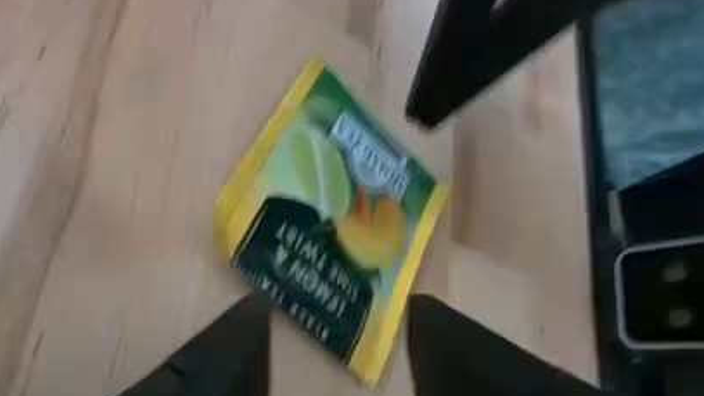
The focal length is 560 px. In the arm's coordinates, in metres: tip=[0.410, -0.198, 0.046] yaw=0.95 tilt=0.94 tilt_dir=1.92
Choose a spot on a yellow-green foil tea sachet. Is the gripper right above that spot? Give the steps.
Yellow-green foil tea sachet: at (332, 201)
Spot straight below the gripper: (248, 348)
Offset right in the picture ≈ 0.022 m
Offset up in the picture ≈ 0.042 m
Picture right, in the arm's axes = (cos(yaw), sin(yaw)) = (cos(0.95), sin(0.95)) = (0.582, 0.813)
Picture up, in the arm's axes = (-sin(yaw), cos(yaw)) = (-0.813, 0.582)
Move = offset right × picture right + offset up × picture up = 0.022 × (0.582, 0.813) + 0.042 × (-0.813, 0.582) = (-0.021, 0.042) m
Target = tip + move = (0.410, -0.198) + (-0.021, 0.042) = (0.389, -0.156) m
Distance to move = √((-0.021)² + 0.042²) = 0.047 m
Lined up (within 0.02 m)? 0.047 ≥ 0.02, so no
